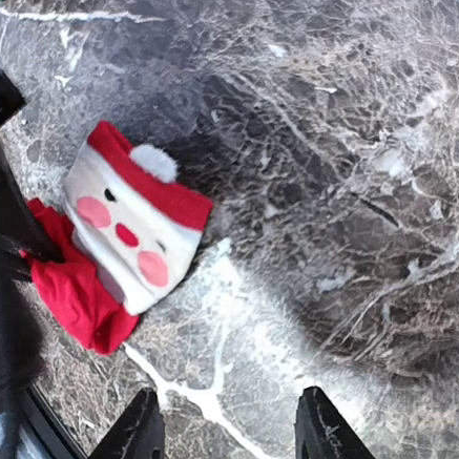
Counting the red fabric sock at column 70, row 288 and the white pompom, how many lie further right in the image than the white pompom: one or none? None
If a spotlight crossed the photo starting at the left edge, would it light the white pompom before or after lighting the centre? Before
